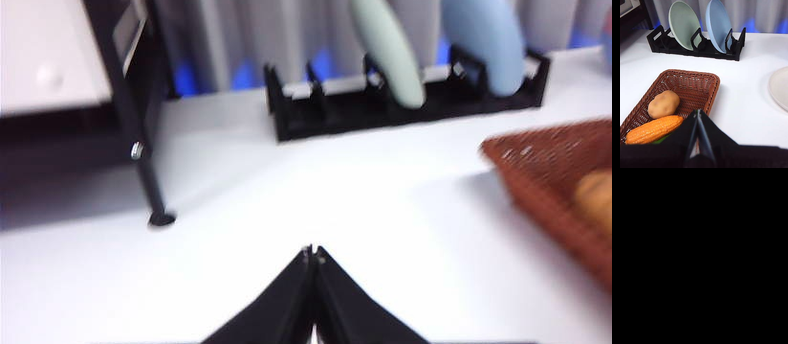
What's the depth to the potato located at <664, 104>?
It's 38.7 cm away.

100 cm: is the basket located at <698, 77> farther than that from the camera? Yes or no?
no

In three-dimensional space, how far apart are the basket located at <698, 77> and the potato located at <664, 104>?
I'd say 13.5 cm.

